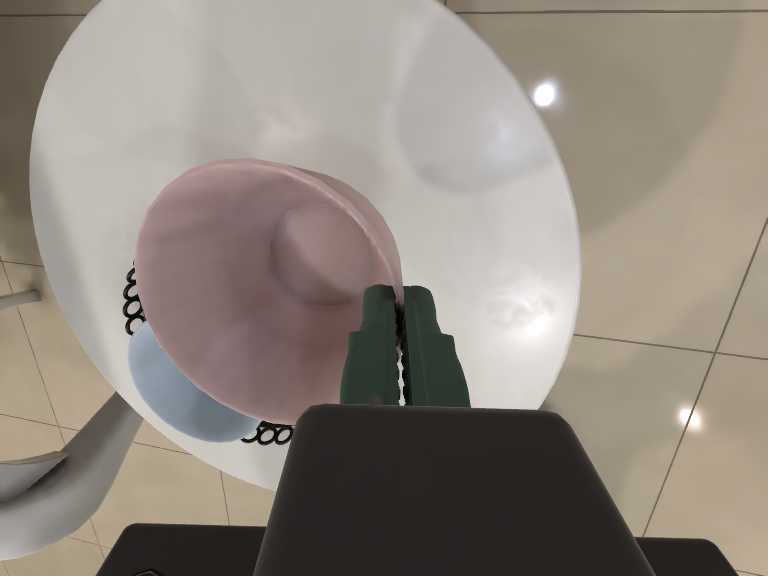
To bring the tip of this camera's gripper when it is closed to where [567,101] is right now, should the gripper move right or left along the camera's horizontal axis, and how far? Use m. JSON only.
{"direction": "right", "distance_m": 0.267}

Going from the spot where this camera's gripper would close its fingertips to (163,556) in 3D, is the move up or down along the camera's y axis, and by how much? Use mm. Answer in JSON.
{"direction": "down", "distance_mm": 27}

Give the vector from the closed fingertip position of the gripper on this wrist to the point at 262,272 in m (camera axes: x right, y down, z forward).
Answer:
(-0.068, -0.015, 0.056)

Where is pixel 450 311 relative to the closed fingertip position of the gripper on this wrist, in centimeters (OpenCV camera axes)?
(4.6, 1.2, 16.5)

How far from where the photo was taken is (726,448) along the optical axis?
2.625 feet

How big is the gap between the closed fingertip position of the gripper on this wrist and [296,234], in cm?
7.7

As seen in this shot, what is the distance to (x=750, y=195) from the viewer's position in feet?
2.091

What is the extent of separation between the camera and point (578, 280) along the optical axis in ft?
0.992

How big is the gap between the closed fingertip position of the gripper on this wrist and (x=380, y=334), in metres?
0.042

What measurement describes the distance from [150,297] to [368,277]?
97 millimetres

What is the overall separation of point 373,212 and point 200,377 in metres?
0.103

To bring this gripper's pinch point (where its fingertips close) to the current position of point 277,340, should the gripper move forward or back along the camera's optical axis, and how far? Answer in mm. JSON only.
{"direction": "forward", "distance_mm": 51}

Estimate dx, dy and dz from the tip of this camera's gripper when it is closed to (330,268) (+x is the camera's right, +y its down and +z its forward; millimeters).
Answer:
(-32, -17, 53)

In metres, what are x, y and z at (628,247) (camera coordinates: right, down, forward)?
(0.397, -0.066, 0.703)

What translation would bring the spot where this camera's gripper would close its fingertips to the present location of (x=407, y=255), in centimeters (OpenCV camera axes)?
(1.2, -3.1, 15.5)

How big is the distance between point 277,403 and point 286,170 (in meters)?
0.103

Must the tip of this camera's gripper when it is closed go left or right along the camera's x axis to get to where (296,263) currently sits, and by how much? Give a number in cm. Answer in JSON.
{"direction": "left", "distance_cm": 5.1}

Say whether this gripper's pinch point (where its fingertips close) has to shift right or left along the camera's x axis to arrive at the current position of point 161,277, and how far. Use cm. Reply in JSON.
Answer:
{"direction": "left", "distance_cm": 9.8}

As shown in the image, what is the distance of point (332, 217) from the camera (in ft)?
0.690

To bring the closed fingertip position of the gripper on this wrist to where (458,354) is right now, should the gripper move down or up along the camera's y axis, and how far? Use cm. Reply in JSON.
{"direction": "down", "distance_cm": 4.7}
